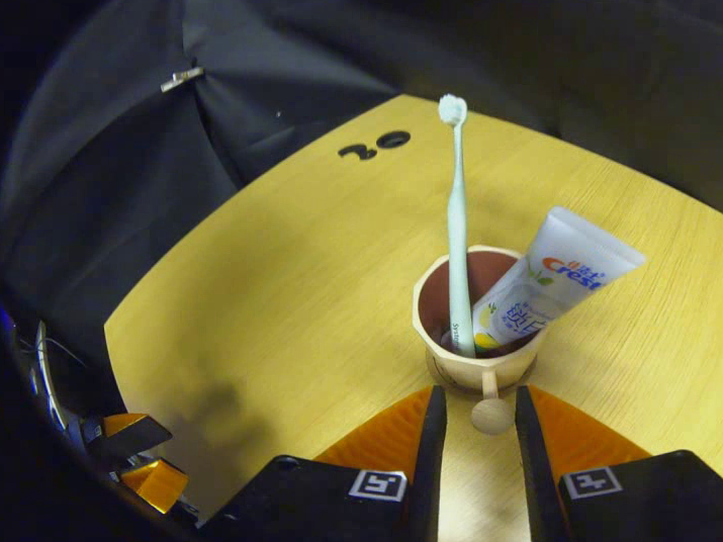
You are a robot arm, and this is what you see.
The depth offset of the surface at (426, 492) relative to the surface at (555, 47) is -5.4 inches.
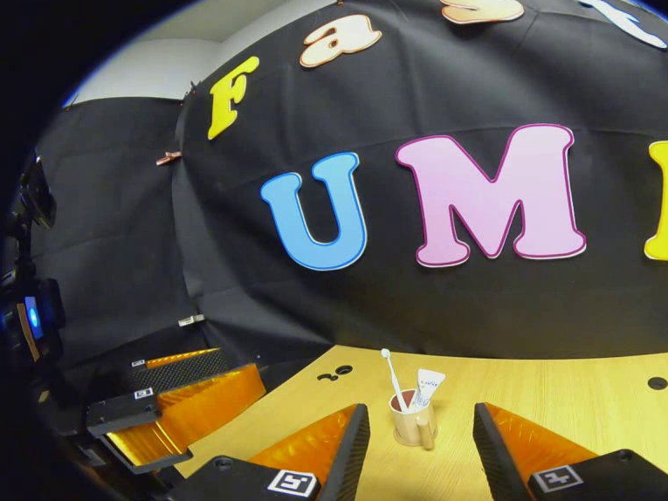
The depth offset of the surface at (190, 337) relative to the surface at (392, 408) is 23.1 inches.
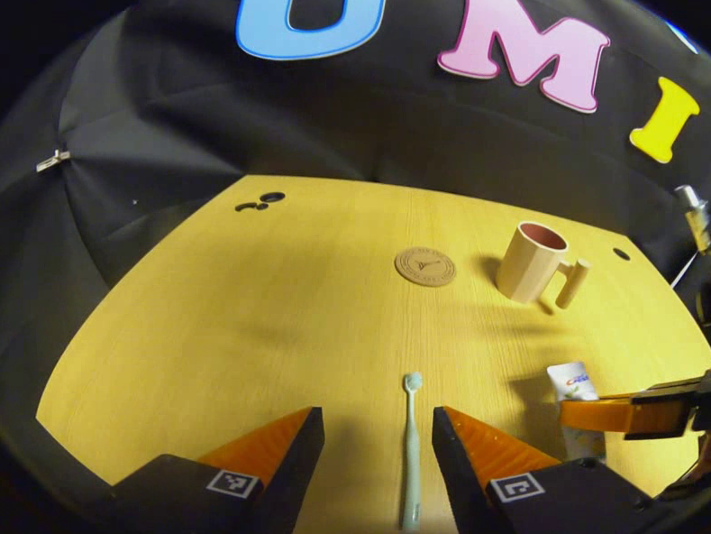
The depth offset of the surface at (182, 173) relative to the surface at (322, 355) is 12.1 inches.
